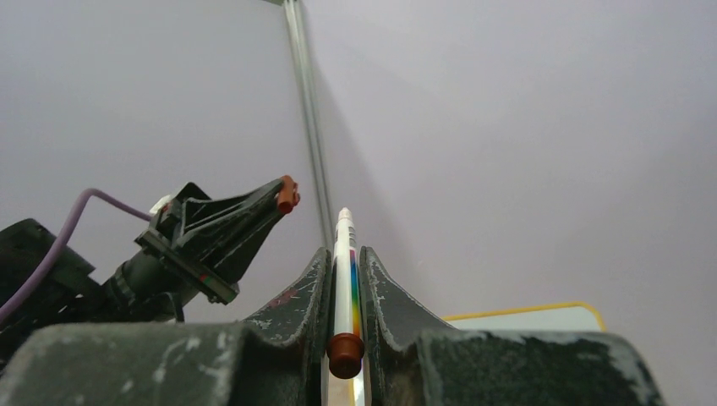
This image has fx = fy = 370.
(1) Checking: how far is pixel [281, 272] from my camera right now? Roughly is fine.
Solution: 90 cm
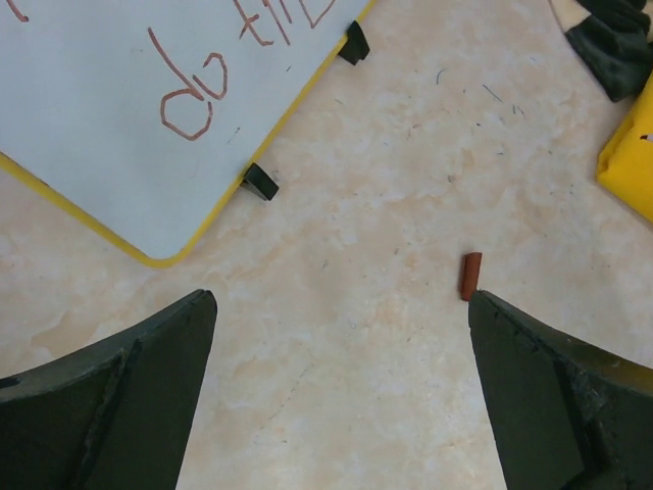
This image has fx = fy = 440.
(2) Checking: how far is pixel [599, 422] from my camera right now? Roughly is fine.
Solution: 7 cm
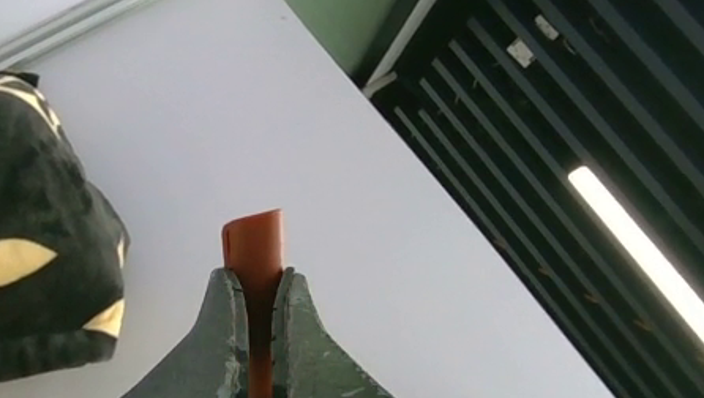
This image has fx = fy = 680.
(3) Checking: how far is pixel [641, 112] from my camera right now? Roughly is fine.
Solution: 218 cm
